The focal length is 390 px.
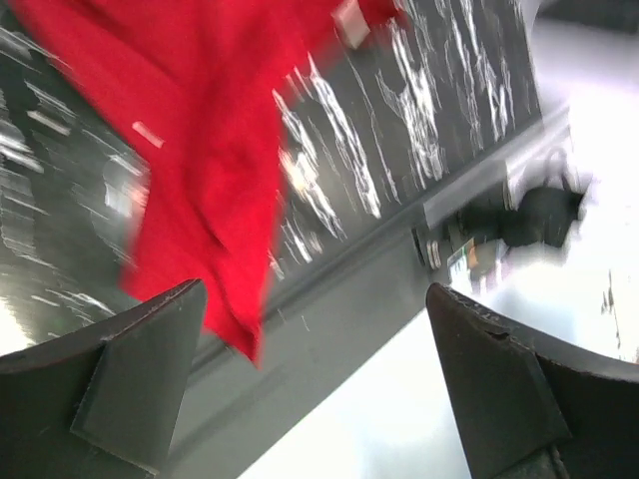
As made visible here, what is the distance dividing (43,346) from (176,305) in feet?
0.132

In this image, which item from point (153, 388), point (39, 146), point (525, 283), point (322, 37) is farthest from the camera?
point (525, 283)

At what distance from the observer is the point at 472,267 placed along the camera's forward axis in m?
0.545

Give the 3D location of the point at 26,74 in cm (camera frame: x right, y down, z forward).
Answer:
(-20.7, -11.9, 27.1)

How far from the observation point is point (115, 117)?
297mm

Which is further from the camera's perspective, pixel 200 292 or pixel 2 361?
pixel 200 292

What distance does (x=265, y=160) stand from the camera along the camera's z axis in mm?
365

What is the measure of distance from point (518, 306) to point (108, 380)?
647 mm

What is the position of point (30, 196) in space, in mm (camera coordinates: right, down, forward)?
(-210, -34, 277)

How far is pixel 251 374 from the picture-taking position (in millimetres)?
378

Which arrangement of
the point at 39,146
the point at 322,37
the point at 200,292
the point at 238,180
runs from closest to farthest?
the point at 200,292 → the point at 39,146 → the point at 238,180 → the point at 322,37

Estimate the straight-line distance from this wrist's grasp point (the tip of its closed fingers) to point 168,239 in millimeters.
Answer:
218

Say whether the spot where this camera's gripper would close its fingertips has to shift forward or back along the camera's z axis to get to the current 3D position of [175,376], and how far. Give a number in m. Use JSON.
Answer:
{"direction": "back", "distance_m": 0.029}

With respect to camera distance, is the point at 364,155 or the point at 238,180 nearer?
the point at 238,180

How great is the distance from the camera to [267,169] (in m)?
0.366

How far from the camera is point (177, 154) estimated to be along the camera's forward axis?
1.062 ft

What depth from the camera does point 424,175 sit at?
1.592 ft

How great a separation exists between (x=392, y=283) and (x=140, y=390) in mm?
394

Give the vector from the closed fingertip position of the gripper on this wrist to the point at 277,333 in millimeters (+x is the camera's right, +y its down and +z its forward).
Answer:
(-42, 72, 241)

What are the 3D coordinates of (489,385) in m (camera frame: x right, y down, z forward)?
(0.043, 0.036, 0.099)

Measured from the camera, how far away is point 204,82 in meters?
0.326

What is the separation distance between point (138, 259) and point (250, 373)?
15.1cm

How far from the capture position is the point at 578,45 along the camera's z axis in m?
0.598

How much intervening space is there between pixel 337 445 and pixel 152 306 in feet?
1.313

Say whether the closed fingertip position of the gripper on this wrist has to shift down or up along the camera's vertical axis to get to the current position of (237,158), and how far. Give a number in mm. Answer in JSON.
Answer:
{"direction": "up", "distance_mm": 95}

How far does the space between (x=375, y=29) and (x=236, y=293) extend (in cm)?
32.3
